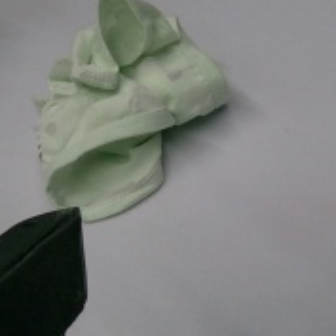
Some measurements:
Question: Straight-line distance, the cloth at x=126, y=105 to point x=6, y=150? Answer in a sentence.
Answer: The distance separating the cloth at x=126, y=105 and point x=6, y=150 is roughly 116 millimeters.

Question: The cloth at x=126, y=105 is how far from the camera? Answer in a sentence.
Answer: The image puts the cloth at x=126, y=105 at a depth of 242 millimeters.

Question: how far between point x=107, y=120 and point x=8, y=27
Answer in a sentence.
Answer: distance from point x=107, y=120 to point x=8, y=27 is roughly 292 millimeters

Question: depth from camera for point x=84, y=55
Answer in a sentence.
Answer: The distance from the camera to point x=84, y=55 is 263 millimeters.

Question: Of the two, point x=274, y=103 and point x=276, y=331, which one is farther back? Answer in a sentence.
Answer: Depth comparison of point x=274, y=103 and point x=276, y=331: the farther is point x=274, y=103.

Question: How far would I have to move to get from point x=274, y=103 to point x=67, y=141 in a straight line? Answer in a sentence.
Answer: Point x=67, y=141 lies at a distance from point x=274, y=103 of about 133 millimeters.

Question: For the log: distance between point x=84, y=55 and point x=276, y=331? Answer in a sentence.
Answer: A straight line from point x=84, y=55 to point x=276, y=331 would be 191 millimeters long.

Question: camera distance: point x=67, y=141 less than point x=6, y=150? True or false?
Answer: true

